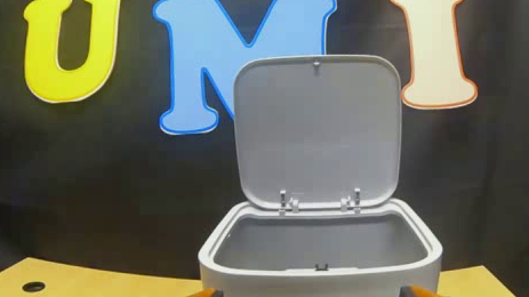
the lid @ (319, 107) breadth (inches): 7.7
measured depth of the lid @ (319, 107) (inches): 16.6
